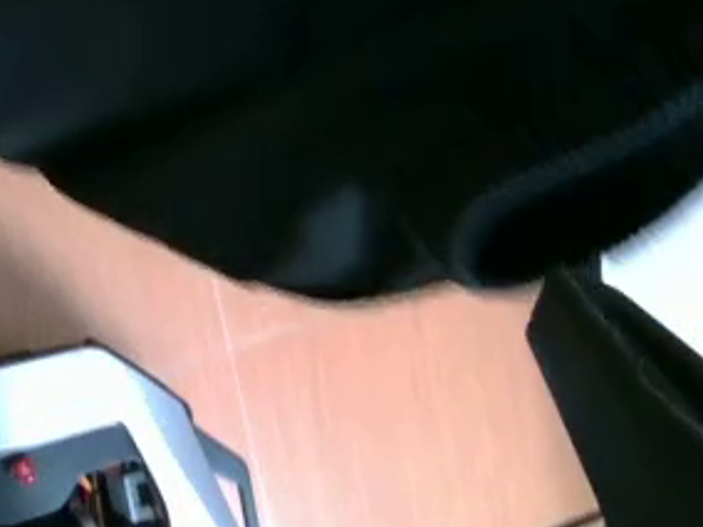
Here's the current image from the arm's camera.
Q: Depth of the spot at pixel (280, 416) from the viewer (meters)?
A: 1.40
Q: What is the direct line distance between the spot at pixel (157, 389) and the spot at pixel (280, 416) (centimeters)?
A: 44
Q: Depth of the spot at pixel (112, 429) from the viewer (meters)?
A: 0.95
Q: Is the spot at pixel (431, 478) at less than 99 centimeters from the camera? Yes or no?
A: No
